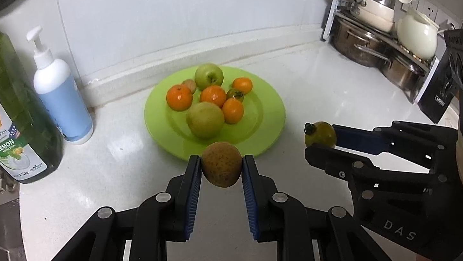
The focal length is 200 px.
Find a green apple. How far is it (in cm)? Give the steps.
Location: (210, 74)
Edges: (195, 79), (222, 72)
Size in pixels = √((222 − 195)² + (79 − 72)²) = 28 px
Physical size ≈ 4.9 cm
Distance from the camera = focal length × physical size ÷ size in pixels = 200 × 4.9 ÷ 28 = 35.0 cm
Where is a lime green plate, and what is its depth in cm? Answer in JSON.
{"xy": [261, 125], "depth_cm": 29.5}
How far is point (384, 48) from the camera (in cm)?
45.8
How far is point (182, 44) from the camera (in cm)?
37.0
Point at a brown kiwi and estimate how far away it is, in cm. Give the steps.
Location: (220, 156)
Edges: (221, 141), (221, 187)
Size in pixels = 187 − 141 = 46 px
Physical size ≈ 2.8 cm
Distance from the camera = focal length × physical size ÷ size in pixels = 200 × 2.8 ÷ 46 = 12.2 cm
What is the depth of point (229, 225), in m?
0.20
